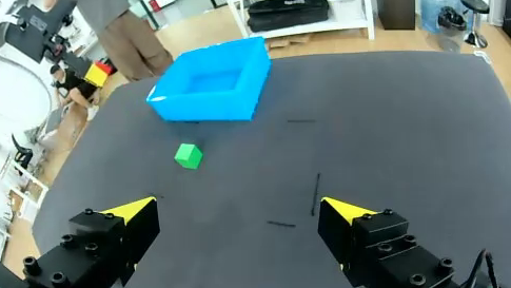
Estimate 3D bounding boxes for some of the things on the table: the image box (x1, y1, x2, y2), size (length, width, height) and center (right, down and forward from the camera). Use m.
- green cube: [175, 143, 202, 169], [0.035, 0.034, 0.027], [-0.108, 0.025, 0.362] m

